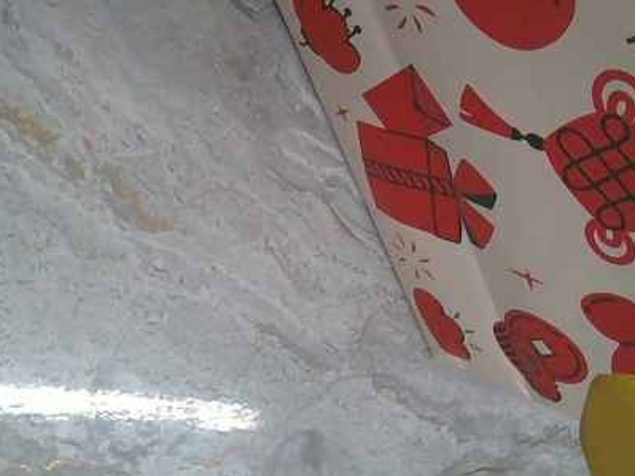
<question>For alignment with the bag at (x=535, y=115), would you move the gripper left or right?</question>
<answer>Right.</answer>
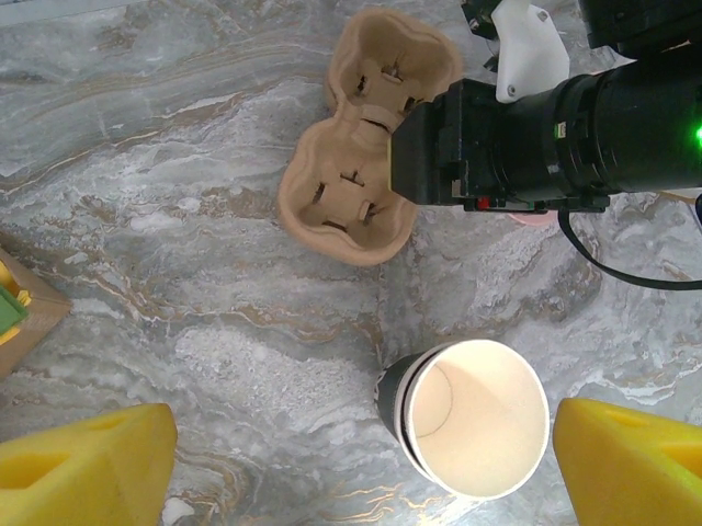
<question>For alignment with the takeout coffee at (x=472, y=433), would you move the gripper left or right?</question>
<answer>Right.</answer>
